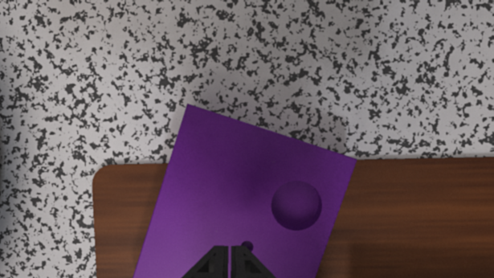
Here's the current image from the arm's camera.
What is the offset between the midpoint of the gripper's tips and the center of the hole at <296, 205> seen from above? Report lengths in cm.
3.1
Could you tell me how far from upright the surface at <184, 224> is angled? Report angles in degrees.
90
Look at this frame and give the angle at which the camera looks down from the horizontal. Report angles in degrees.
87
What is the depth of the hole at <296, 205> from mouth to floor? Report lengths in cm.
0.7
